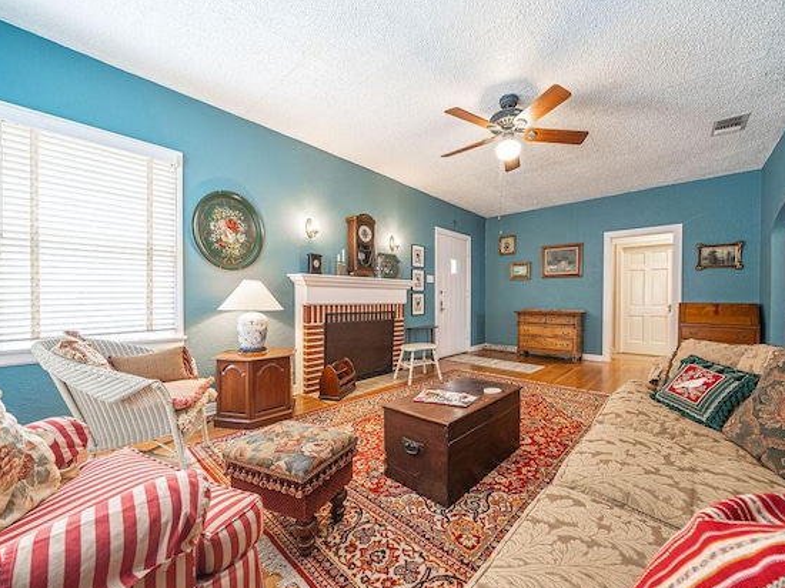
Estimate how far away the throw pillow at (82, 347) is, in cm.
175.9
